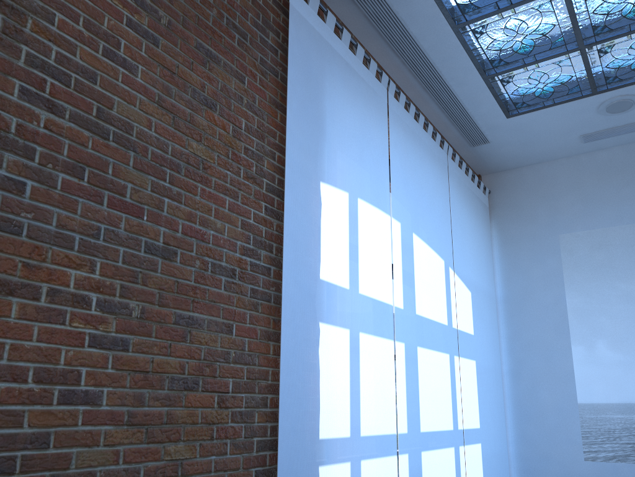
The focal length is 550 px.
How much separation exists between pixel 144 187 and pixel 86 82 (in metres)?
0.44

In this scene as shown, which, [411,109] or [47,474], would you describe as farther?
[411,109]

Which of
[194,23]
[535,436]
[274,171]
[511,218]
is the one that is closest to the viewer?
[194,23]

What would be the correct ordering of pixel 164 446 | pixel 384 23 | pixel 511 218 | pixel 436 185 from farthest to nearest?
pixel 511 218
pixel 436 185
pixel 384 23
pixel 164 446

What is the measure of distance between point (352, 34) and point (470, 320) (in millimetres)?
2862

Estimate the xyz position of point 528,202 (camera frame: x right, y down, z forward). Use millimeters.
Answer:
(2440, -673, 6350)

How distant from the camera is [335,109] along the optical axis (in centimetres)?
357

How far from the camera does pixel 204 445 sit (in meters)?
2.32

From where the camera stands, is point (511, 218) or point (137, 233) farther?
point (511, 218)

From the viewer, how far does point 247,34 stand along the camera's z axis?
9.82 feet

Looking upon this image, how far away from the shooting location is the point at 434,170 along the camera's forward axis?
5.06 metres

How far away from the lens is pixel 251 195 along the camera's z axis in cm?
283

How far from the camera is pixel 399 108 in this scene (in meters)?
4.54

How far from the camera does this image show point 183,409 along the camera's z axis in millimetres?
2251

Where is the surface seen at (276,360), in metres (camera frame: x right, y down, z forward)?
(-0.21, 0.51, 2.82)

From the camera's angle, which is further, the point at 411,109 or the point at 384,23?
the point at 411,109

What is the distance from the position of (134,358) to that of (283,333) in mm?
858

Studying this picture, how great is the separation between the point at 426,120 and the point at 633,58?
1720mm

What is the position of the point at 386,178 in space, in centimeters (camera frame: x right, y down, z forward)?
(52, -61, 411)

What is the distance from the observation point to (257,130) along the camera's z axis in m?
2.94

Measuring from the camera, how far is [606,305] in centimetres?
566

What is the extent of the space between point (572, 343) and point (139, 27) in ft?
17.0

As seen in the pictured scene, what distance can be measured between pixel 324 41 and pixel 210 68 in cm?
116
